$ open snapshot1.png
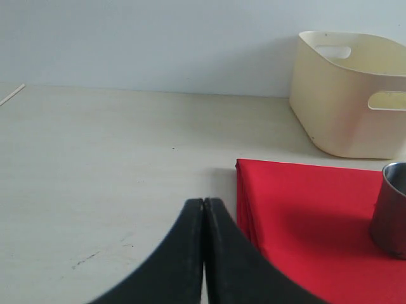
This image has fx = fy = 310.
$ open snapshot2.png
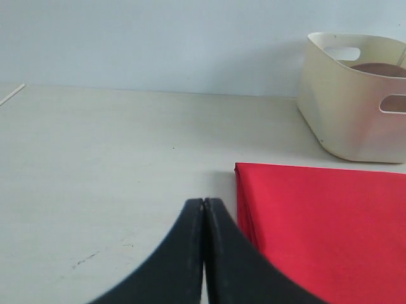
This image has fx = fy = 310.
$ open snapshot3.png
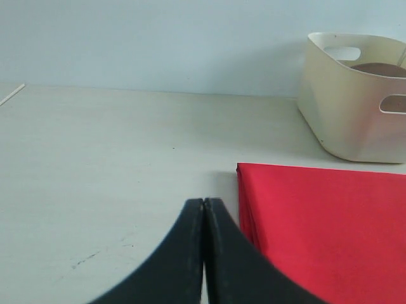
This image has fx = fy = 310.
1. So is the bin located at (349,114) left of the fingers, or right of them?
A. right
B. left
A
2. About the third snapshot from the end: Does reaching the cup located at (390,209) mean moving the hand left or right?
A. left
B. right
B
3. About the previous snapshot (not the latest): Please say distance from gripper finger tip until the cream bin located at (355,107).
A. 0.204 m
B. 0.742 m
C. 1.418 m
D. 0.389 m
D
